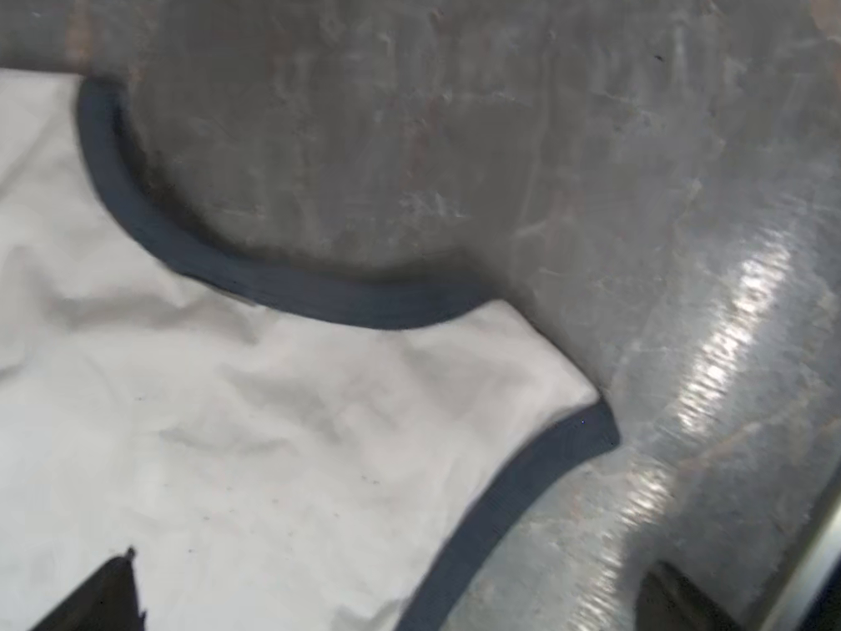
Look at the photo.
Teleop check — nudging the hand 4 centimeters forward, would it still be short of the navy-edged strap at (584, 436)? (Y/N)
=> Y
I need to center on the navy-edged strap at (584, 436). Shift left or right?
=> right
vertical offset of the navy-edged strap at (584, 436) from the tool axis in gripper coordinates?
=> down: 5.7 centimeters
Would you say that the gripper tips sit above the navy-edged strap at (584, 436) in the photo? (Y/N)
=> N
